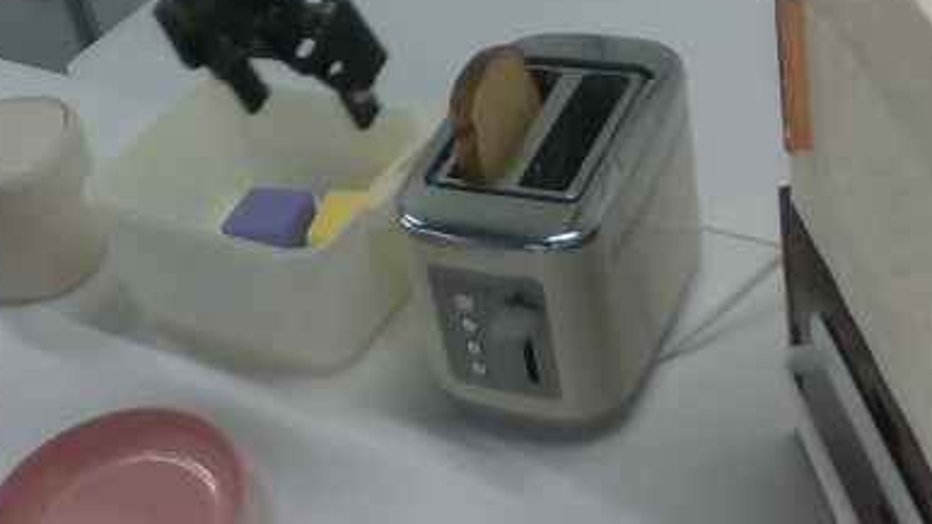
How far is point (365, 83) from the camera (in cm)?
86.6
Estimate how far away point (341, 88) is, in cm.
88.3
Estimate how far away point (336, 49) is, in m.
0.85
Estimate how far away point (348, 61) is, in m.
0.85
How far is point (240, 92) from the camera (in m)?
0.96
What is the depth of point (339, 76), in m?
0.88
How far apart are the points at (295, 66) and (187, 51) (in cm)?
9.5
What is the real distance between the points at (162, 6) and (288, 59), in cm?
9.5
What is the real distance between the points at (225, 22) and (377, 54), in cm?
9.5
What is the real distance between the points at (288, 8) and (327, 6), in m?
0.03
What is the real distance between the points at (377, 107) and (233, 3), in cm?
12.7
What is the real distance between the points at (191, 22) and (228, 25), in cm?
2.3
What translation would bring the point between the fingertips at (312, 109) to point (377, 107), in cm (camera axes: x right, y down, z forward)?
4.0, -0.1, -4.0
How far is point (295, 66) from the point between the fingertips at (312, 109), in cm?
7.6
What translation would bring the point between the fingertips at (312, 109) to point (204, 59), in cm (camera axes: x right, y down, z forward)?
-7.0, -3.3, 0.0
